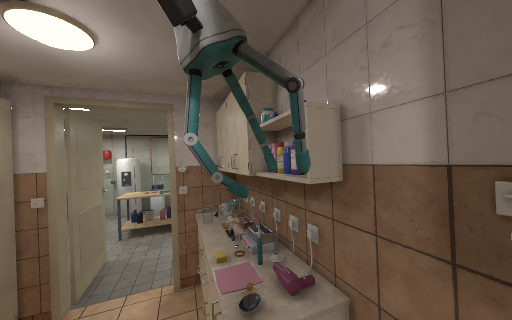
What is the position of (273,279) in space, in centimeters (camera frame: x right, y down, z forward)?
(8.5, 58.0, 92.3)

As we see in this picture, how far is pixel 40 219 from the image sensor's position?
1.711 m

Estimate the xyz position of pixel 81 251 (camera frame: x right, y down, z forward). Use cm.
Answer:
(-191.6, 100.5, 208.9)

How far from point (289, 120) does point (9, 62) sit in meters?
2.025

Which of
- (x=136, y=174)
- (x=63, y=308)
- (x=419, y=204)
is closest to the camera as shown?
(x=419, y=204)

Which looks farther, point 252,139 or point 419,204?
point 252,139

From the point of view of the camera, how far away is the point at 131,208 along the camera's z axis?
5.206m

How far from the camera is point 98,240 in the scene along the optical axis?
255.2cm

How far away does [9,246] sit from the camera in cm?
157.9

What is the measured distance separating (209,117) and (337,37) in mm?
1726

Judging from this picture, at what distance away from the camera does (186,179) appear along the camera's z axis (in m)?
2.164

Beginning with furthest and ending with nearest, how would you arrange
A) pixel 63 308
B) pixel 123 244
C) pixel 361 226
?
1. pixel 123 244
2. pixel 63 308
3. pixel 361 226

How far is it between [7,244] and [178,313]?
1526 mm

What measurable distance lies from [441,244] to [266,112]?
0.966 metres

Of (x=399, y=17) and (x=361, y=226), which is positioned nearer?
(x=399, y=17)

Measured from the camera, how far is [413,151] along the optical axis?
1.804ft

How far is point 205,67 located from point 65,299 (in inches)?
109.49

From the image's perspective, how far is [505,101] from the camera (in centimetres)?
39.1

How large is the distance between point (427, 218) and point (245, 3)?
114.0 cm

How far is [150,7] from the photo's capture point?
3.057 feet

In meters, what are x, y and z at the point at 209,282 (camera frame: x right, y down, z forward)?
(-0.316, 0.833, 1.294)

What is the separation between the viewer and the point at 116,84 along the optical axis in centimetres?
179.0

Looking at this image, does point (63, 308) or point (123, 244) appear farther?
point (123, 244)
